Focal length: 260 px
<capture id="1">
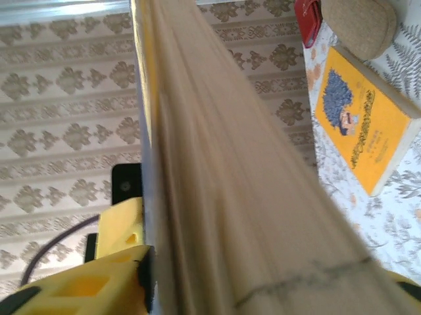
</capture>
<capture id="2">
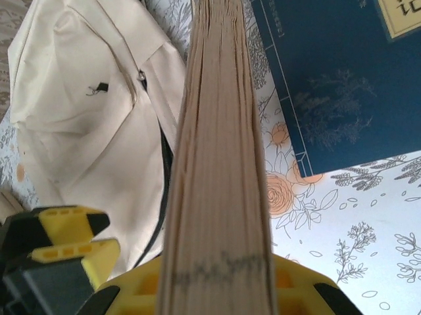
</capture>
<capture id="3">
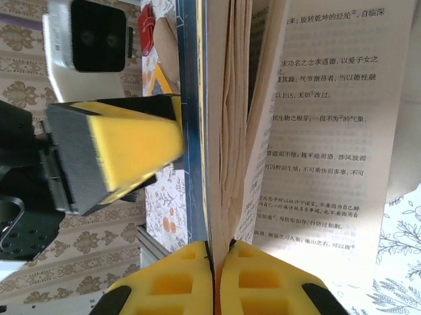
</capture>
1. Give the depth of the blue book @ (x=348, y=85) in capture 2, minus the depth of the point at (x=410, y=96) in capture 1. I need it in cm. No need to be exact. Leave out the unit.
-10
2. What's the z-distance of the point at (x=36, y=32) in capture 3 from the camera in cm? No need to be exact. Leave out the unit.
65
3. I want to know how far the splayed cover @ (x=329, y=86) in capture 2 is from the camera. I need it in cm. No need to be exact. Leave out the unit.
20
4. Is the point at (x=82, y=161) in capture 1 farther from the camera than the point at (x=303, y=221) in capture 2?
Yes
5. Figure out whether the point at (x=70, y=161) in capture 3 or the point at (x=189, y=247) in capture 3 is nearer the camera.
point at (x=189, y=247) in capture 3
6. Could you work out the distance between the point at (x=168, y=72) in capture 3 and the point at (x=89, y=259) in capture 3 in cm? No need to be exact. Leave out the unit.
61
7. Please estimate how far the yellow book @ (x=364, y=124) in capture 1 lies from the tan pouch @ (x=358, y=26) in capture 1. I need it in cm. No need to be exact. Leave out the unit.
13
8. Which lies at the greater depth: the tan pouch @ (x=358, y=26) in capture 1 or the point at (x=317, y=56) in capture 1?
point at (x=317, y=56) in capture 1
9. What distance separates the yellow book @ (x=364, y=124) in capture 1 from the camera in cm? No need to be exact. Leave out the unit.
36
